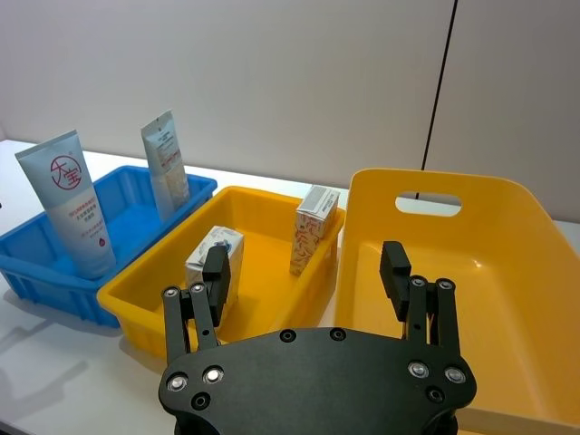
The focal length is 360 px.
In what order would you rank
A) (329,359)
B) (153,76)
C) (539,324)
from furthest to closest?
(153,76) → (539,324) → (329,359)

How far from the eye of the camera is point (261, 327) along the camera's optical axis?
0.375 meters

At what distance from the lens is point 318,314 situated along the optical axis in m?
0.386

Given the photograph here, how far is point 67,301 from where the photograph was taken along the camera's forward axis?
38.4 centimetres

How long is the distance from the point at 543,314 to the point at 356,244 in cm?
21.1

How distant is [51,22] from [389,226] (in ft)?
2.099

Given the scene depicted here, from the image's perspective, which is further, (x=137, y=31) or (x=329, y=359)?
(x=137, y=31)

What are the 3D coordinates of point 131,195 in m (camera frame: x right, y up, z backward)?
(-0.249, 0.032, -0.552)

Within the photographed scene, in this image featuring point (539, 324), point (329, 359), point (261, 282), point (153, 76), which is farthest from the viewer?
point (153, 76)

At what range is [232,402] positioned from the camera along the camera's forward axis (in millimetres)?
102

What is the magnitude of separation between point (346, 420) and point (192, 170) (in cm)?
61.9

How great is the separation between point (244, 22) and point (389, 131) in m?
0.258

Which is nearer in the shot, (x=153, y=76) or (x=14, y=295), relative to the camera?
(x=14, y=295)

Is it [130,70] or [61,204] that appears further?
[130,70]

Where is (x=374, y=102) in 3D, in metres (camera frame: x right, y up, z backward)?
(0.118, 0.160, -0.504)

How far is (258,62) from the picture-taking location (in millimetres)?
522

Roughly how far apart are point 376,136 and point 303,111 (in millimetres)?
118

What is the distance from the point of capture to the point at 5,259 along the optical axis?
373 millimetres

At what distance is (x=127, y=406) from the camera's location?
31.4cm

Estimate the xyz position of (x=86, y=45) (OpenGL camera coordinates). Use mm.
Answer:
(-347, 288, -596)

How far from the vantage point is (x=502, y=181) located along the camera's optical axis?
1.311 feet

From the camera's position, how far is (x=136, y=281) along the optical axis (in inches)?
14.12

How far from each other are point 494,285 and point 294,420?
392mm
